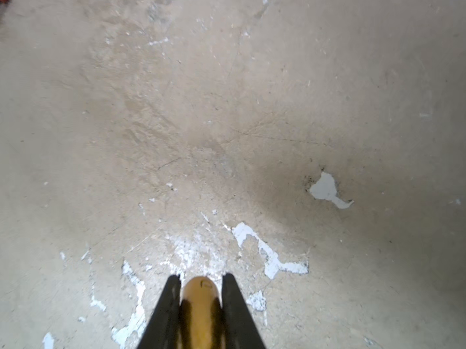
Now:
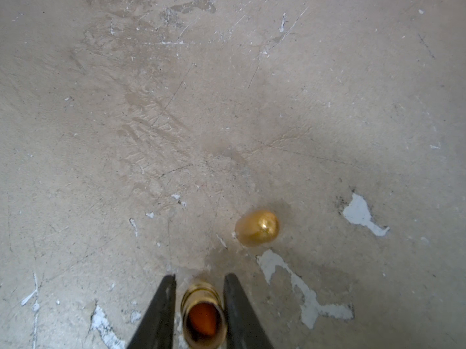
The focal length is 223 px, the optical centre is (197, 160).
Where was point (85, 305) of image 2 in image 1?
[117, 260]
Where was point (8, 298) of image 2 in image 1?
[73, 255]
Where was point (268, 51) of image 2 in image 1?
[249, 31]
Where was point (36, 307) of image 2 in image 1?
[89, 261]
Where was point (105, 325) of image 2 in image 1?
[131, 272]
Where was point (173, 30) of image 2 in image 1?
[158, 27]
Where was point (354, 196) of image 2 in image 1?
[322, 174]
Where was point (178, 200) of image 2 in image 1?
[171, 187]
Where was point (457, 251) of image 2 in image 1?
[421, 219]
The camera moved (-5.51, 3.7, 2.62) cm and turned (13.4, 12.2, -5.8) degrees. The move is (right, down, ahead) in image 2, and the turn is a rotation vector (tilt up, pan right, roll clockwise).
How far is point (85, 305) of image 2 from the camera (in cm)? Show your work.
Match in image 1: (117, 260)
Lens distortion: small, but non-square pixels can throw off triangulation
Depth by eye: about 13.0 cm
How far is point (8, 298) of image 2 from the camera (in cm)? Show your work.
Match in image 1: (73, 255)
Lens distortion: small, but non-square pixels can throw off triangulation
Depth by eye: about 12.9 cm
